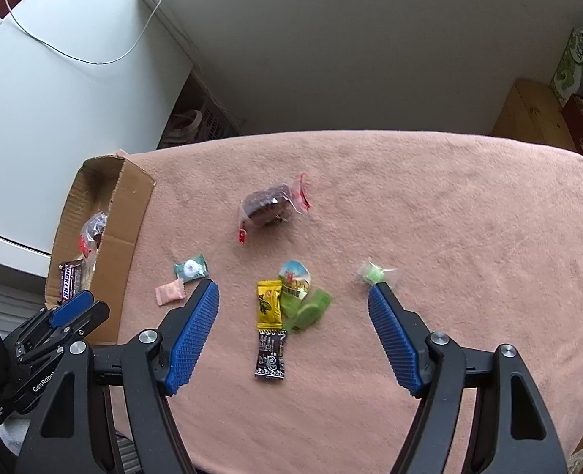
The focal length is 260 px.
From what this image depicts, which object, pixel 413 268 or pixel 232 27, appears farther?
pixel 232 27

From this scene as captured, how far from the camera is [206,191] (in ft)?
0.96

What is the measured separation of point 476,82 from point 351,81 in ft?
1.26

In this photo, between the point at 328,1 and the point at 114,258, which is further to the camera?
the point at 328,1

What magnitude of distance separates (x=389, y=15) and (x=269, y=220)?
551mm

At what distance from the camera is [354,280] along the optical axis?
0.720ft

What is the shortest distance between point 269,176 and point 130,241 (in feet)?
0.67

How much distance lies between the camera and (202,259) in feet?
0.88

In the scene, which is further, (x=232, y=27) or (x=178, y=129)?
(x=178, y=129)

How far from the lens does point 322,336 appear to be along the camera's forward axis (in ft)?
0.71

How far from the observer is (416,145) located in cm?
22.9

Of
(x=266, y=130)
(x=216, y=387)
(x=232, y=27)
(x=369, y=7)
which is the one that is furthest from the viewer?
(x=266, y=130)

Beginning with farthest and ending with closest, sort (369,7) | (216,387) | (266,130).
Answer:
(266,130)
(369,7)
(216,387)

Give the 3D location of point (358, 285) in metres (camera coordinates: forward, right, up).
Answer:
(0.217, 0.057, -0.042)

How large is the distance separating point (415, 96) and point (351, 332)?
72.6 centimetres

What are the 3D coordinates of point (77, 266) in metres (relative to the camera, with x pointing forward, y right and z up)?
(0.277, -0.302, -0.048)

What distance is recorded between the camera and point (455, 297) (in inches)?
7.37

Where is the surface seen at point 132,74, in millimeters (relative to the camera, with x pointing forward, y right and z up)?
(423, -365, 361)

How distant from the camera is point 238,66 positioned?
617 millimetres

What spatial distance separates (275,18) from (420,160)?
1.688 ft

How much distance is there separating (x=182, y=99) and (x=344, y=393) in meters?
0.88

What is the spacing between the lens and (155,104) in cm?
51.8

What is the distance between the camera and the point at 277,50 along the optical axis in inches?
21.72
